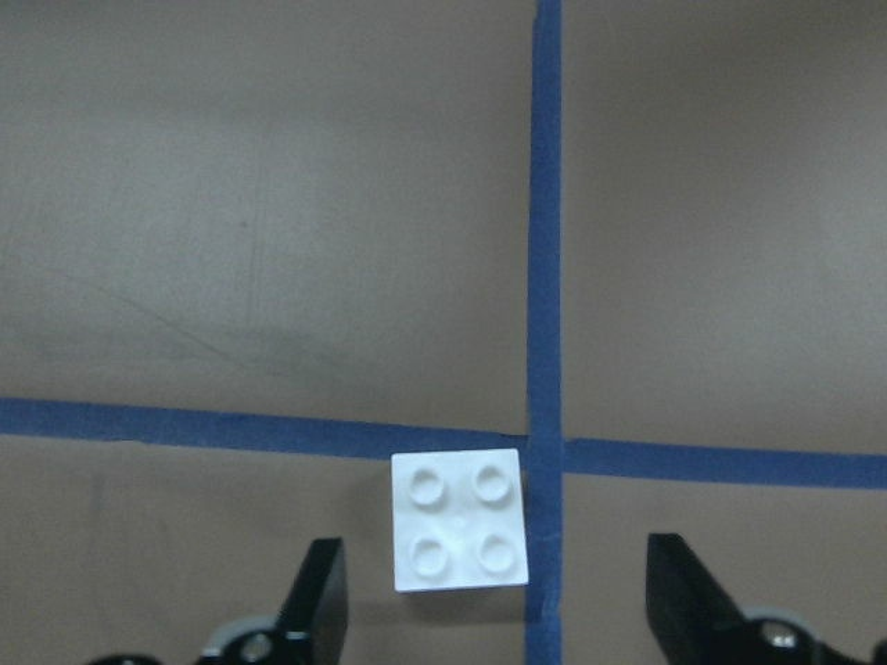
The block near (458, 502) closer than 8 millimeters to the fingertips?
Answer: No.
